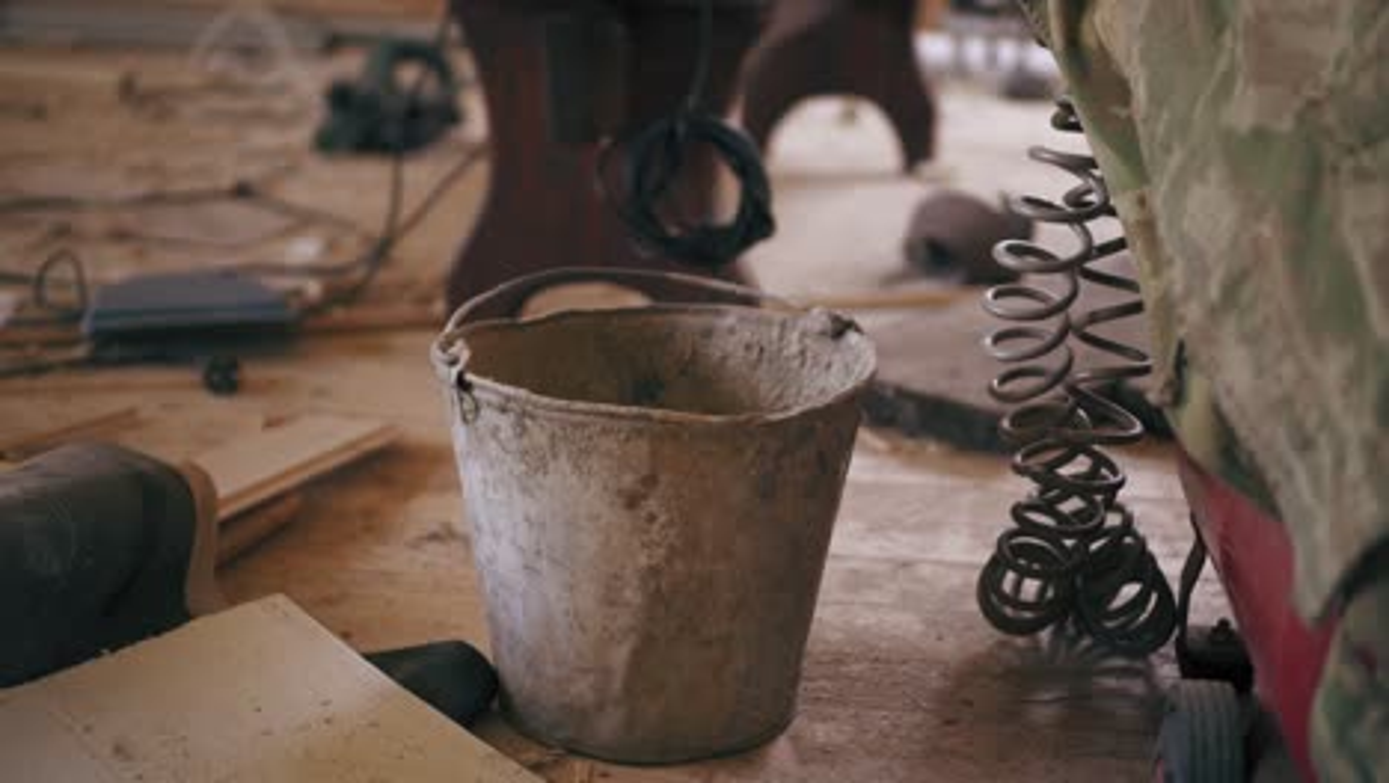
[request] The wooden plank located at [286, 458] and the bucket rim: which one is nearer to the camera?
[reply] bucket rim
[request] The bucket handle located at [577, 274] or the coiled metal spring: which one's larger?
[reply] coiled metal spring
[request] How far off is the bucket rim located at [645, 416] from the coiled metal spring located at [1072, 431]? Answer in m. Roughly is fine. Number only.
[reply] 0.4
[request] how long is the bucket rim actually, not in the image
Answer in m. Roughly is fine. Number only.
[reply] 0.3
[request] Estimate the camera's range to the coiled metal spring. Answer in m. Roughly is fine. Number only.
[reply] 1.6
